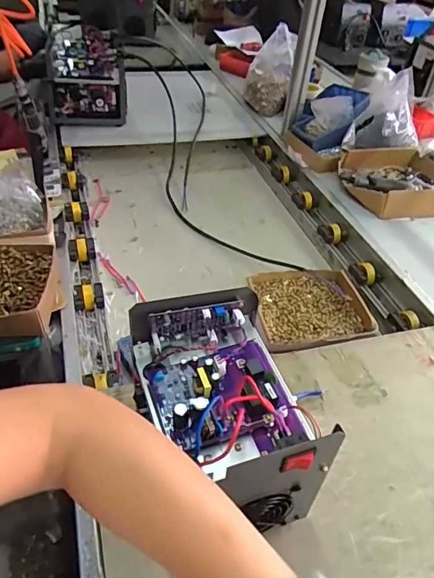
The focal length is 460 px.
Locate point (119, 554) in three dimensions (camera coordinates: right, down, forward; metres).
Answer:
(-0.106, 0.289, 0.494)

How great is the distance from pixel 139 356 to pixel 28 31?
1.148 meters

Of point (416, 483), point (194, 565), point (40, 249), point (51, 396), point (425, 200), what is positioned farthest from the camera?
point (425, 200)

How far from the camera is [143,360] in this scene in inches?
21.44

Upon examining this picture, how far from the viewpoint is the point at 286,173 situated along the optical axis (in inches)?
48.12

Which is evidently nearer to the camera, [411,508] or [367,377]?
[411,508]

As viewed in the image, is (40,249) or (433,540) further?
(40,249)

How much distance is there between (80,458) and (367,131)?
43.69 inches

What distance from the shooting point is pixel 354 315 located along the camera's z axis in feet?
2.854

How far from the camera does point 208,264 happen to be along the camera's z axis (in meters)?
1.036

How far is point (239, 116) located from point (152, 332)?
1.133m

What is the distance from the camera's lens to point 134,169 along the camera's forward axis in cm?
143.7

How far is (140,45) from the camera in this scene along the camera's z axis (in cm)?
173.8

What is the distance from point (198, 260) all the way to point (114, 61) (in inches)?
31.71

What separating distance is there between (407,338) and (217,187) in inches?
29.12

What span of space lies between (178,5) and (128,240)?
1783 mm

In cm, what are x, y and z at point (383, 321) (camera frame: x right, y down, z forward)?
(31.6, 6.2, 86.9)

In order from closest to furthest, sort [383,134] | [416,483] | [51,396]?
[51,396]
[416,483]
[383,134]

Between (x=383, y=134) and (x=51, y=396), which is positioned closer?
(x=51, y=396)

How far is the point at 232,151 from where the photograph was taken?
4.743ft

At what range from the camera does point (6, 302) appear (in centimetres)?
71.8

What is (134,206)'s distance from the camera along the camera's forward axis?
46.52 inches

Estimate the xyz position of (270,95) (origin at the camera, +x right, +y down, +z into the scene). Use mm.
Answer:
(165, -598, 1407)
